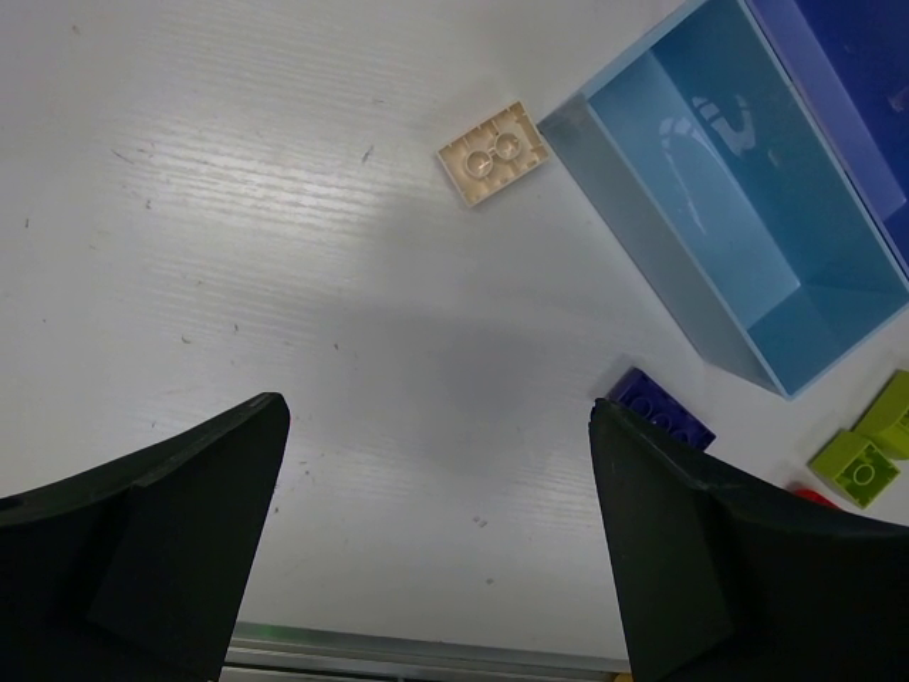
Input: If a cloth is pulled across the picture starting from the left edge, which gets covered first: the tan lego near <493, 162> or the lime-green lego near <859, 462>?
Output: the tan lego
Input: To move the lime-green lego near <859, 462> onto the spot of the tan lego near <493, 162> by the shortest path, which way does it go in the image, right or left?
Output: left
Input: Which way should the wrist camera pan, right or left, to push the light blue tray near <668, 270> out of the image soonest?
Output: left
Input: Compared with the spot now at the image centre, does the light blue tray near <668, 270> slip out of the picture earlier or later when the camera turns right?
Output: later
